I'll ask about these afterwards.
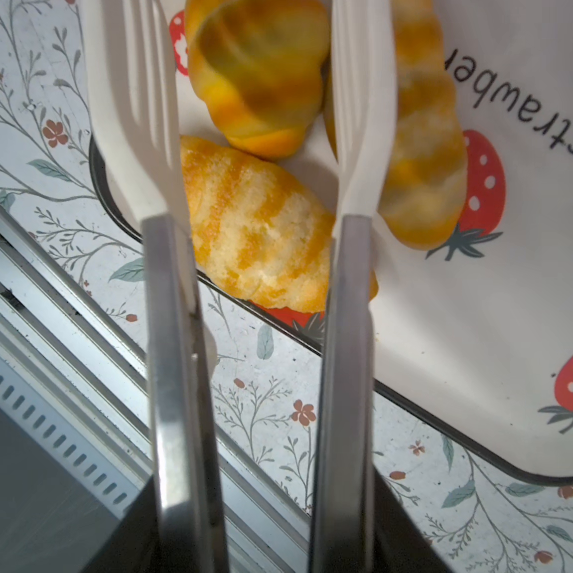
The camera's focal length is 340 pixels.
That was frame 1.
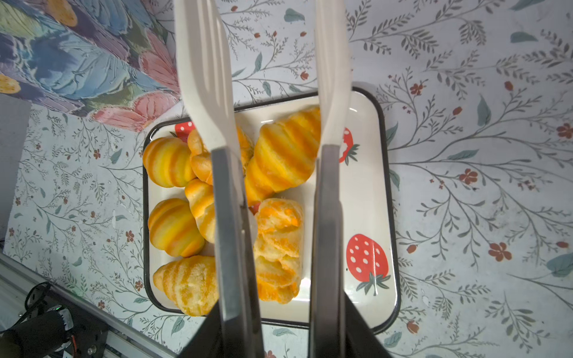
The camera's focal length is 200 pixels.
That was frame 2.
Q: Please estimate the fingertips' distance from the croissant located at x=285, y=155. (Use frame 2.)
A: Close to 14.5 centimeters.
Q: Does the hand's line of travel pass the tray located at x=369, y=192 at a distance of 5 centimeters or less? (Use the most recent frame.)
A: nope
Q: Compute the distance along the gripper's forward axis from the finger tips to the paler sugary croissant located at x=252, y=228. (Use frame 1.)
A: The paler sugary croissant located at x=252, y=228: 8.2 centimeters.
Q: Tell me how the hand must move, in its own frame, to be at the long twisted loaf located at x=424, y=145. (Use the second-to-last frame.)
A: Should be 7.2 centimeters to the right, 6.5 centimeters up and 9.3 centimeters forward.
